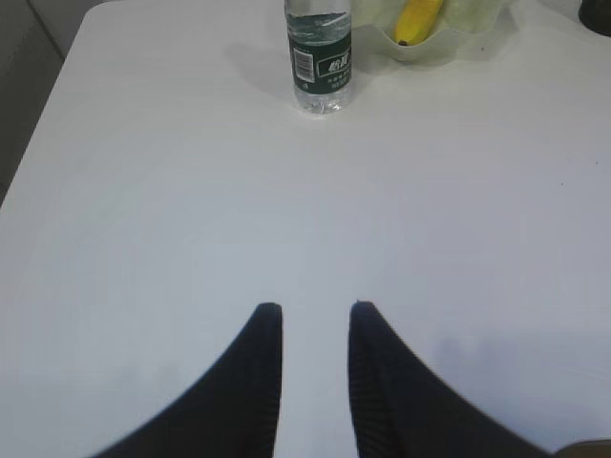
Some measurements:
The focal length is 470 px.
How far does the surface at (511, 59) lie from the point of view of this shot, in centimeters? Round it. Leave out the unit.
51
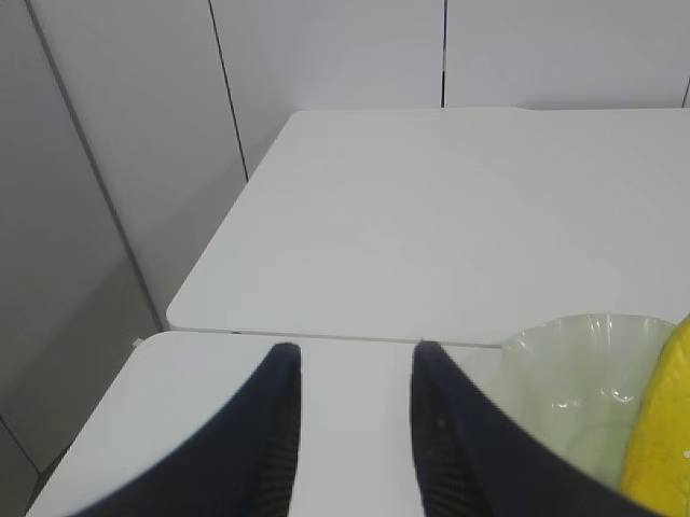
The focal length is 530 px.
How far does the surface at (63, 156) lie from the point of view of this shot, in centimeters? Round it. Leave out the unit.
104
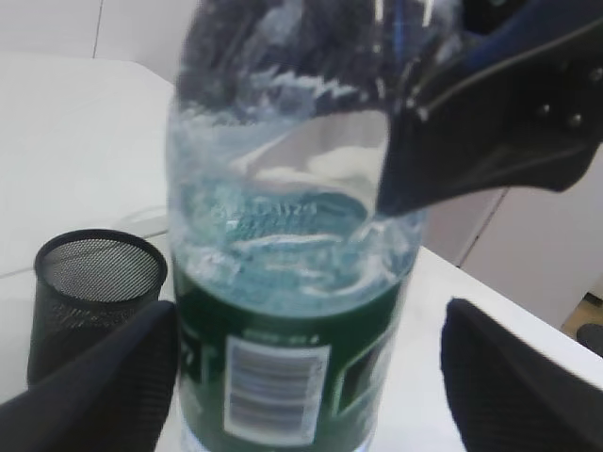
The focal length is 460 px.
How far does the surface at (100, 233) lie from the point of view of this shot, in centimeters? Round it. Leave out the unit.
35
